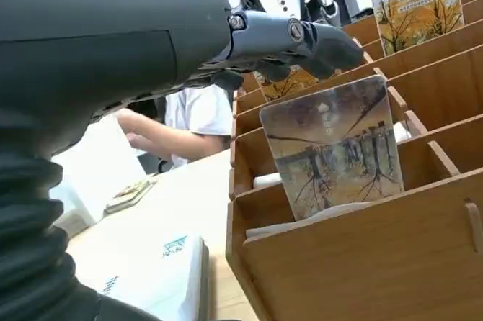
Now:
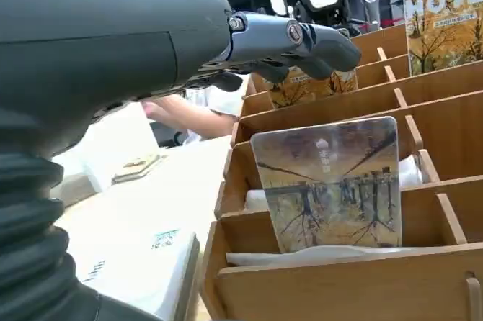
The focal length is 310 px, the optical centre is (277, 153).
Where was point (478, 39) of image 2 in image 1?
[438, 18]
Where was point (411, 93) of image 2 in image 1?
[389, 70]
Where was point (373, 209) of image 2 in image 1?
[375, 163]
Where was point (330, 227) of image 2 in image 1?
[339, 187]
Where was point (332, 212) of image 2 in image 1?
[339, 172]
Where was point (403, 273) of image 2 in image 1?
[411, 209]
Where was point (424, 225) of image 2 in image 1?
[420, 174]
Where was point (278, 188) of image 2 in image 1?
[288, 157]
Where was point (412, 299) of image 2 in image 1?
[422, 233]
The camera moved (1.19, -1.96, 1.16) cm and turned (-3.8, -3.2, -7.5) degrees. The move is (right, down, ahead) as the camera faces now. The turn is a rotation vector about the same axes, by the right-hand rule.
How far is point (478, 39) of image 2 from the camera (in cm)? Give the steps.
Same point in image 1: (438, 18)
Lens distortion: small
Corrected for the turn = (438, 18) rotated by (3.8, 3.2, 7.5) degrees = (485, 13)
Shift in y = 13 - 39 = -26 px
Pixels from centre = 13 - 153 = -140 px
Depth = (focal length * move down - pixels from centre * move ahead) / shift = (310 * (-1.96) - (-140) * 1.16) / (-26) = (-607.6 - (-162.4)) / (-26) = -445.2 / (-26) = 17.1 cm
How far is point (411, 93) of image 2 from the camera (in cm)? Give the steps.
Same point in image 1: (389, 70)
Lens distortion: small
Corrected for the turn = (389, 70) rotated by (3.8, 3.2, 7.5) degrees = (423, 63)
Shift in y = 63 - 93 = -30 px
Pixels from centre = 63 - 153 = -90 px
Depth = (focal length * move down - pixels from centre * move ahead) / shift = (310 * (-1.96) - (-90) * 1.16) / (-30) = (-607.6 - (-104.4)) / (-30) = -503.2 / (-30) = 16.8 cm
